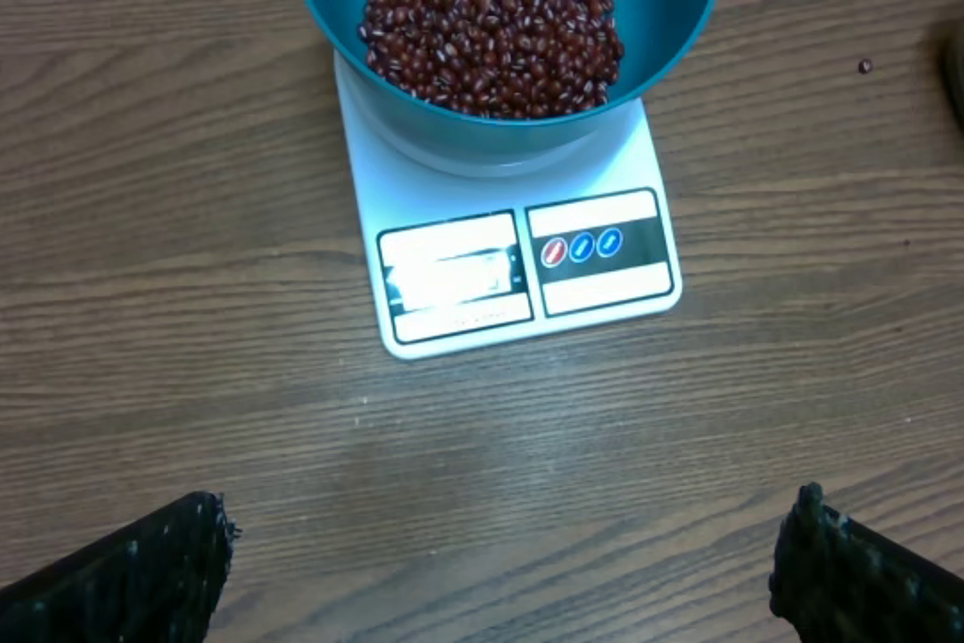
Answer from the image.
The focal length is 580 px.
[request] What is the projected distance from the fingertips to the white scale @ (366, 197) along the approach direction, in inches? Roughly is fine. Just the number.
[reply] 8
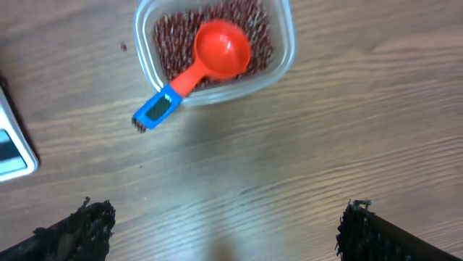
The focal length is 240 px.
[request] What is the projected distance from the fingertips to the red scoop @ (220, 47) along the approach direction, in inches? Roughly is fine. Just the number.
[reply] 8
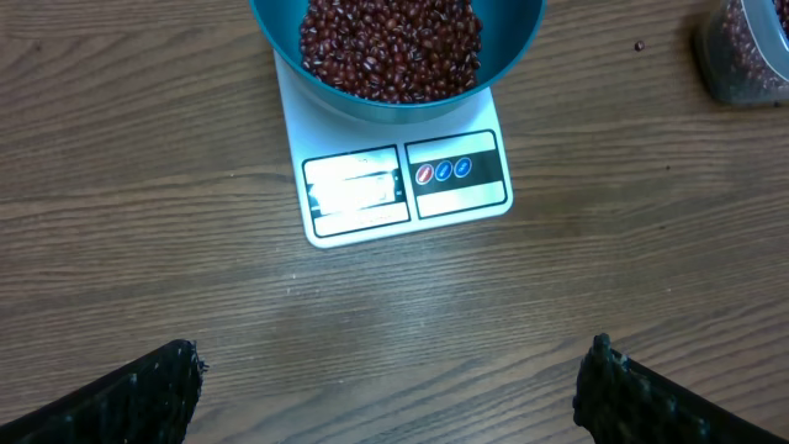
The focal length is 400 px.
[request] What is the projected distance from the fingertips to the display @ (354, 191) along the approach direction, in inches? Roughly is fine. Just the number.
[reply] 8
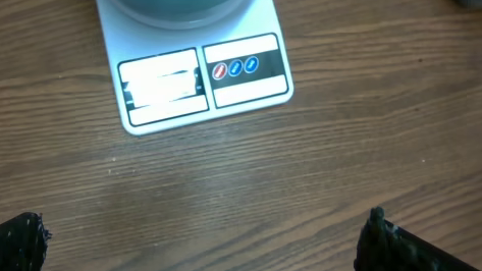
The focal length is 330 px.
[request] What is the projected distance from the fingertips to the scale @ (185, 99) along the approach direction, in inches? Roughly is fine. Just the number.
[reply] 7
